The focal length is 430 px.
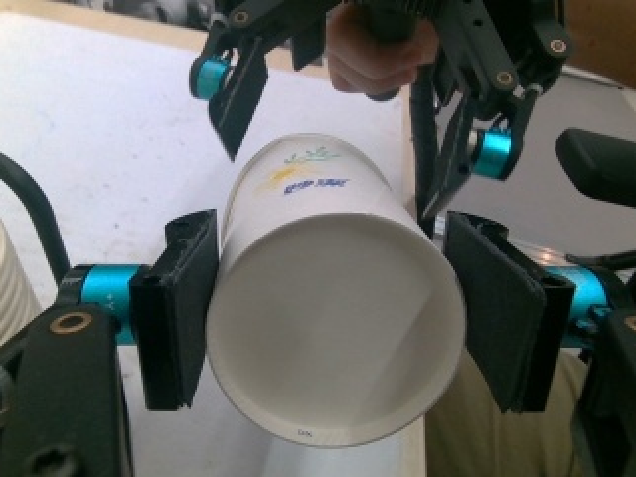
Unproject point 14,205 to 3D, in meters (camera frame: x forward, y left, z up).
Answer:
(0.282, 0.208, 0.022)

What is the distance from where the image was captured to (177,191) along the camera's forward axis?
322mm

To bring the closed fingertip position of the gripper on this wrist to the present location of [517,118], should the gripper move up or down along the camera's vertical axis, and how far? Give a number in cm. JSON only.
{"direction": "up", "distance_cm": 4.8}

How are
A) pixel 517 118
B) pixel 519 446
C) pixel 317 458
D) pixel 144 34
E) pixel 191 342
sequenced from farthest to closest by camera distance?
pixel 144 34, pixel 519 446, pixel 317 458, pixel 517 118, pixel 191 342

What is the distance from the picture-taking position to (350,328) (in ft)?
0.290

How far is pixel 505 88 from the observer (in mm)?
146

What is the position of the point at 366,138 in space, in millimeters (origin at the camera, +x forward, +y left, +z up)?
(431, -47, 99)

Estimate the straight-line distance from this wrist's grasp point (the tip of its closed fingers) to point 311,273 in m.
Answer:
0.029

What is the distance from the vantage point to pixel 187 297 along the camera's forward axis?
79 mm

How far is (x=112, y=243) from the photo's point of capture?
10.82 inches

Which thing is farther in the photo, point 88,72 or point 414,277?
point 88,72

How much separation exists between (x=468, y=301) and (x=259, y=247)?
0.047 meters

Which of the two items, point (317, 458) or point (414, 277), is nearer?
point (414, 277)

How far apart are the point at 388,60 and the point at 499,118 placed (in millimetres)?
74

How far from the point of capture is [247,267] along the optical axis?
84 mm

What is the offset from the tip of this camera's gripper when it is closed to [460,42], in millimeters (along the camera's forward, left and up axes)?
(44, -48, 78)

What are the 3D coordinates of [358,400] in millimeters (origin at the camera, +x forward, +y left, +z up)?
(91, -8, -34)

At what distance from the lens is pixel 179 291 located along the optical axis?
7.6 centimetres

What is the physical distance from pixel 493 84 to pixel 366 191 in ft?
0.269

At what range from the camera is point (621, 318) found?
0.235 ft

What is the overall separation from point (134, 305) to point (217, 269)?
2.8 centimetres

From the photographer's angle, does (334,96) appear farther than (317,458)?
Yes

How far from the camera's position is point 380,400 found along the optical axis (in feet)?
0.300

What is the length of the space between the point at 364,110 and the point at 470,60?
32.7 cm

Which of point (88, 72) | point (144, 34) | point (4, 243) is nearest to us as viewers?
point (4, 243)

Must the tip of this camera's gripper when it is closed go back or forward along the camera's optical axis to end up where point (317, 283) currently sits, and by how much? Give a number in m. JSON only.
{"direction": "back", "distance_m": 0.028}

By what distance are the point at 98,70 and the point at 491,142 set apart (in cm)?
43.1
